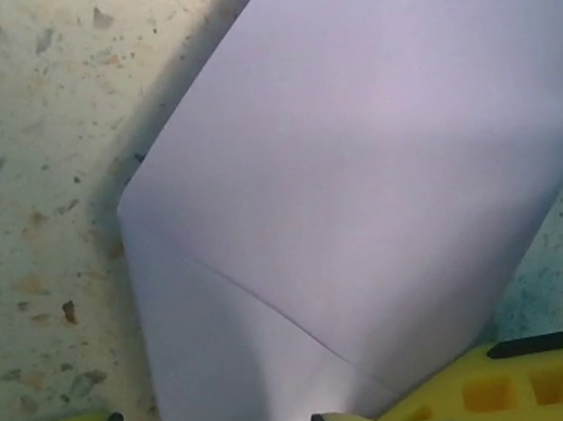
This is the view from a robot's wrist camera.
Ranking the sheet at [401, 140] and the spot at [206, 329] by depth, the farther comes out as the sheet at [401, 140].
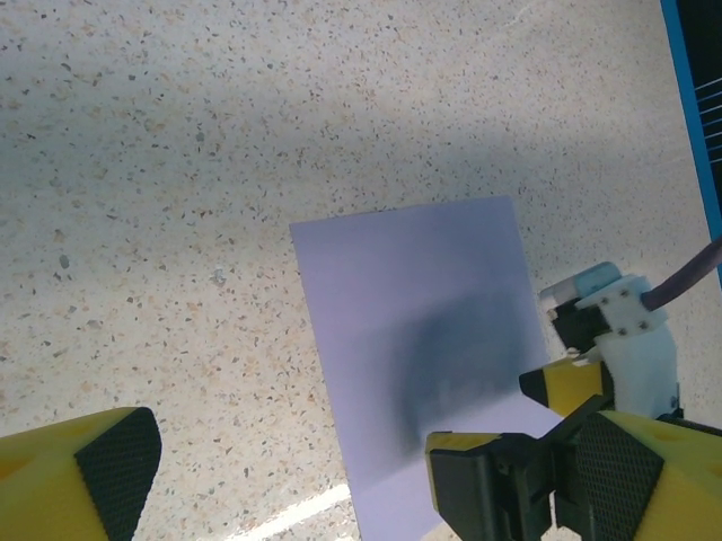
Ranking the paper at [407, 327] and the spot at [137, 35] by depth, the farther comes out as the paper at [407, 327].
